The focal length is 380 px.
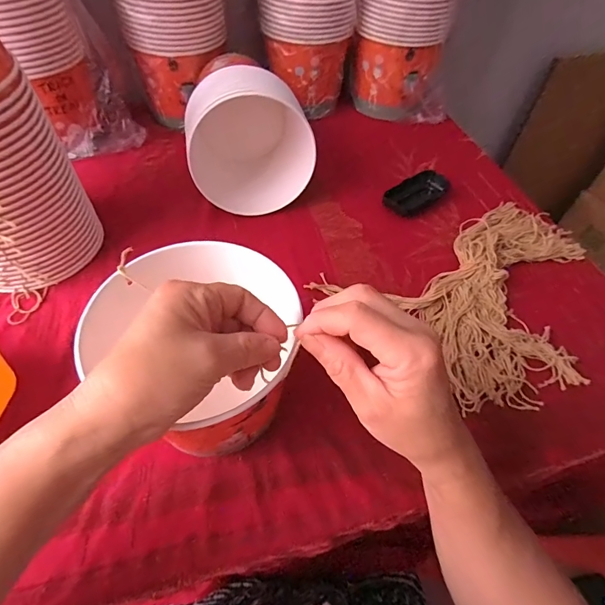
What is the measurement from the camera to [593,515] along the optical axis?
69.8cm

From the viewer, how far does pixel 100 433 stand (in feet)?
0.596

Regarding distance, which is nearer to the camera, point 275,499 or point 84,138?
point 275,499

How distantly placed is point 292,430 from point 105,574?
0.618 ft

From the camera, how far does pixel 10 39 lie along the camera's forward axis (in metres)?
0.492

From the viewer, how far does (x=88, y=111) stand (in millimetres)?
602

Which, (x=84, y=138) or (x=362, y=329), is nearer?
(x=362, y=329)

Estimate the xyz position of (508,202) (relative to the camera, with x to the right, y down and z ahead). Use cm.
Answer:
(32.5, -15.8, 60.5)

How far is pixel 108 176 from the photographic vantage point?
1.973 ft

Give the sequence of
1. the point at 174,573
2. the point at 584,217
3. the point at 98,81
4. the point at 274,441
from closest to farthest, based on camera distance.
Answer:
the point at 174,573 → the point at 274,441 → the point at 98,81 → the point at 584,217

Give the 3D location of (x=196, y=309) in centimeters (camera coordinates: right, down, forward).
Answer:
(-6.1, 0.4, 21.6)

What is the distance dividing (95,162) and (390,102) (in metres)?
0.541

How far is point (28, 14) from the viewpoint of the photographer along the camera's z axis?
19.47 inches

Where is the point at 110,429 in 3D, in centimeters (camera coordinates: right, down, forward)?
(-9.4, 6.2, 18.2)

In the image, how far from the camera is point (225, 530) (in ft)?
1.036

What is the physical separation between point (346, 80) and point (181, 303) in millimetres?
697

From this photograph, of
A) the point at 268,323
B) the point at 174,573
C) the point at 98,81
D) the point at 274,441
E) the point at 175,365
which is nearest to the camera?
the point at 175,365

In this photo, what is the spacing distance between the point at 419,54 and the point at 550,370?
0.563m

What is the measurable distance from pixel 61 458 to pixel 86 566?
7.36 inches

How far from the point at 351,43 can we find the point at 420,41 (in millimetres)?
123

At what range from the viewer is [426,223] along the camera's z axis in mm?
570

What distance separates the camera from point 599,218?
120.0 centimetres

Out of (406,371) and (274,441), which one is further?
(274,441)
